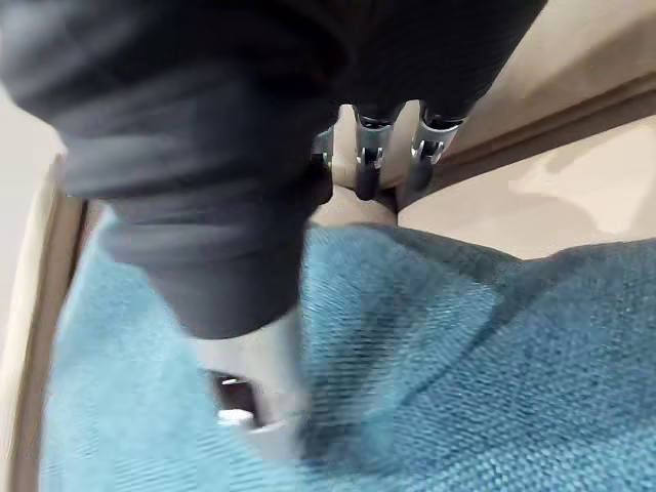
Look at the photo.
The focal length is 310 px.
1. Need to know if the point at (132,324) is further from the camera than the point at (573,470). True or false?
true
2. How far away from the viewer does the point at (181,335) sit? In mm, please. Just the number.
141
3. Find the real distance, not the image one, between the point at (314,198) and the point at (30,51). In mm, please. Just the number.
46
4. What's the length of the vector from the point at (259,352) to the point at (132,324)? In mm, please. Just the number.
117
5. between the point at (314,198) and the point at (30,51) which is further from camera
point at (314,198)
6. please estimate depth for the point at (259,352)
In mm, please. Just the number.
68
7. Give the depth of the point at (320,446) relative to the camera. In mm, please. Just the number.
96
